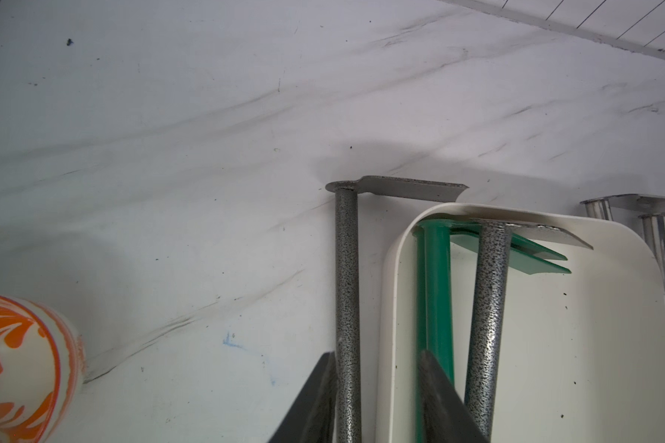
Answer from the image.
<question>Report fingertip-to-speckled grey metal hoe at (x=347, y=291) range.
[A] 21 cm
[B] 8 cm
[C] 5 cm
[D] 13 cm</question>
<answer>[D]</answer>
